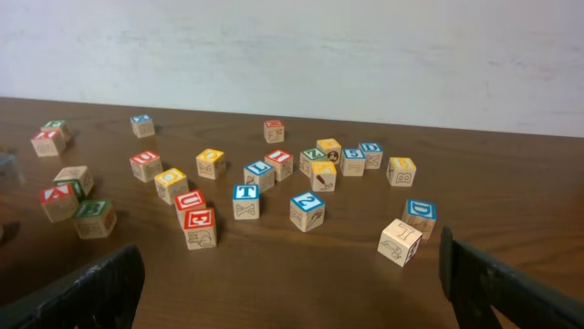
<question>what is distance between pixel 405,246 and pixel 145,122
Report lengths in mm. Number only.</question>
<answer>460</answer>
<question>I want to know how far pixel 405,246 is from the camera. Report lengths in mm. Number only.</question>
<answer>290</answer>
<question>How far does pixel 188,284 lie from the point of view of this shot? Report lengths in mm. Number only.</question>
<answer>279</answer>
<question>Along the viewing direction, how far away is pixel 375,128? Report lengths in mm. Number only.</question>
<answer>585</answer>
